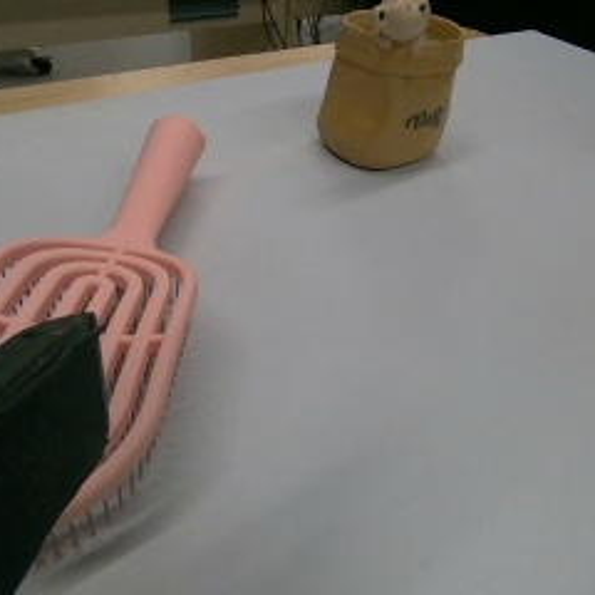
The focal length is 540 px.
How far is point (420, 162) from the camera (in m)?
0.355
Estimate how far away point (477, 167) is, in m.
0.359
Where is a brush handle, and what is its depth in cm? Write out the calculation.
Position in the image: (172, 147)
Edge pixels: (132, 171), (179, 194)
Size in the image = √((179 - 132)² + (194 - 171)²) = 52 px
True size ≈ 2.4 cm
Depth = focal length × true size / size in the image = 540 × 2.4 / 52 = 24.9 cm
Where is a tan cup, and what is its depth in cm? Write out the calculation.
Position in the image: (387, 92)
Edge pixels: (330, 75), (446, 103)
Size in the image = √((446 - 330)² + (103 - 75)²) = 119 px
True size ≈ 7.2 cm
Depth = focal length × true size / size in the image = 540 × 7.2 / 119 = 32.7 cm
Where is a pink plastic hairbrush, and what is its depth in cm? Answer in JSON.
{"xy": [48, 278], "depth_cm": 18.5}
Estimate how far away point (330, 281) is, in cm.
25.1
